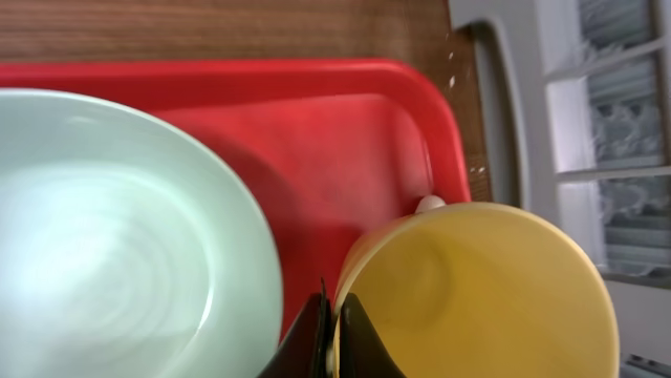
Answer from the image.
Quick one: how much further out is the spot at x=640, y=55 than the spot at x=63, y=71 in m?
0.023
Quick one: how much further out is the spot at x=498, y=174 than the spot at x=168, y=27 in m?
0.073
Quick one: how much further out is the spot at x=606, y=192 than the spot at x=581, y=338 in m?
0.063
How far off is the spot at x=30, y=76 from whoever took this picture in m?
0.114
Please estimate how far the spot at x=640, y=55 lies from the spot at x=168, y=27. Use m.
0.200
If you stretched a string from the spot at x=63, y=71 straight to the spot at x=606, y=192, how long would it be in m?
0.233
